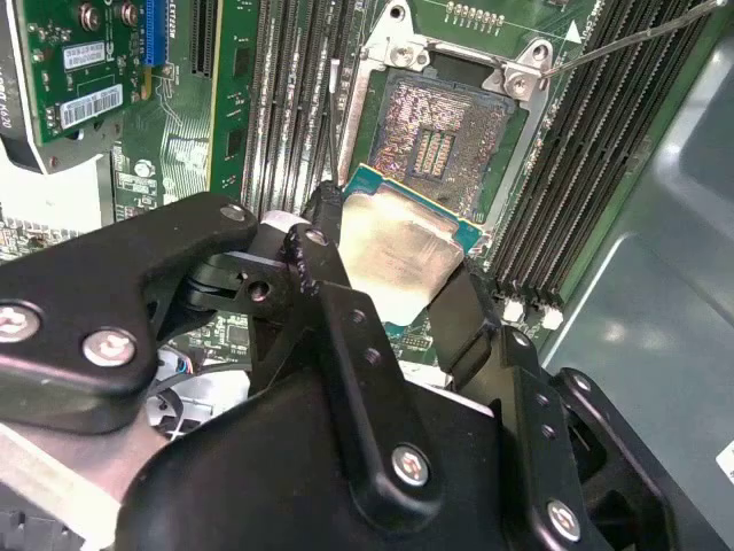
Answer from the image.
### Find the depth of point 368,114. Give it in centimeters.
18.2 centimeters

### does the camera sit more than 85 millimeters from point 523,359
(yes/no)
yes

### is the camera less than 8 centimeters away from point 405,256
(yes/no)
no

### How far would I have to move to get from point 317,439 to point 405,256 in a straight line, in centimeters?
8.4 centimeters

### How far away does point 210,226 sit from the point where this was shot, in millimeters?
97 millimeters

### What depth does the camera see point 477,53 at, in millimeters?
169 millimeters

